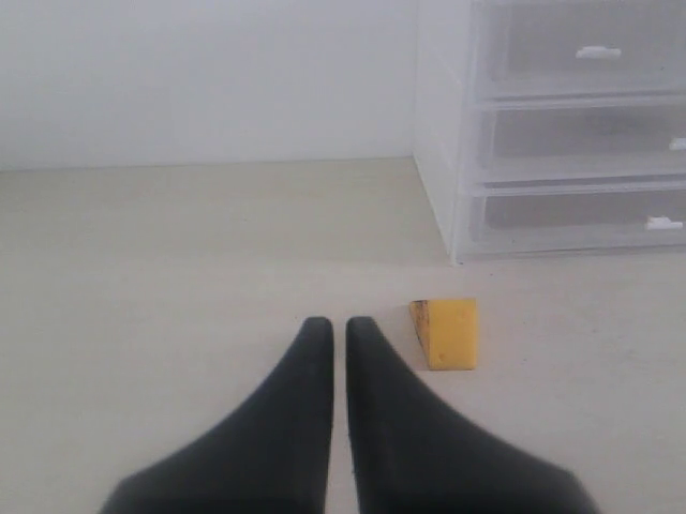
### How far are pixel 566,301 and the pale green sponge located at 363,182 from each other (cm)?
Not in view.

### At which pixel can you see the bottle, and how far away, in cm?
Not found.

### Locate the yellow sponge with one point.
446,333

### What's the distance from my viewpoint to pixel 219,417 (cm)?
34.2

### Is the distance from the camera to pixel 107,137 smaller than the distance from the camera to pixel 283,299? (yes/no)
No.

